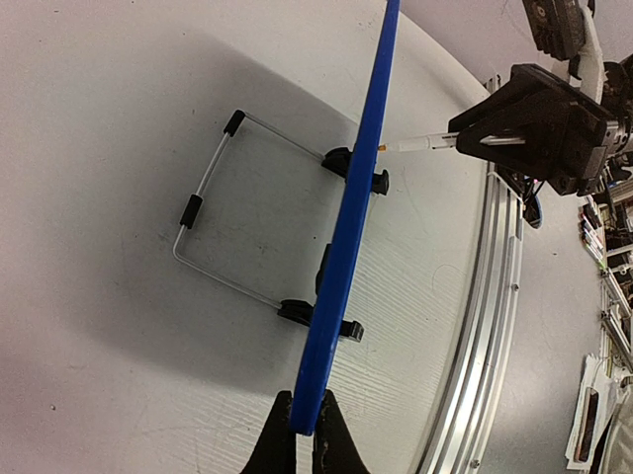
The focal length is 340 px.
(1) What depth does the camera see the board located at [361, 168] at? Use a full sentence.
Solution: Seen from the camera, the board located at [361, 168] lies at a depth of 7.8 centimetres.
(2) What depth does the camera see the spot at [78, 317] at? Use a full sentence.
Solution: Seen from the camera, the spot at [78, 317] lies at a depth of 20.0 centimetres.
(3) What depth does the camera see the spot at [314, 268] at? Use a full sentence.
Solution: Seen from the camera, the spot at [314, 268] lies at a depth of 29.6 centimetres.
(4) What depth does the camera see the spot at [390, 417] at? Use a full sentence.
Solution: Seen from the camera, the spot at [390, 417] lies at a depth of 28.1 centimetres.
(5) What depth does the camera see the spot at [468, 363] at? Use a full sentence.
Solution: Seen from the camera, the spot at [468, 363] lies at a depth of 33.4 centimetres.
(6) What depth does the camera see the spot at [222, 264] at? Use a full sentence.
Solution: Seen from the camera, the spot at [222, 264] lies at a depth of 26.1 centimetres.
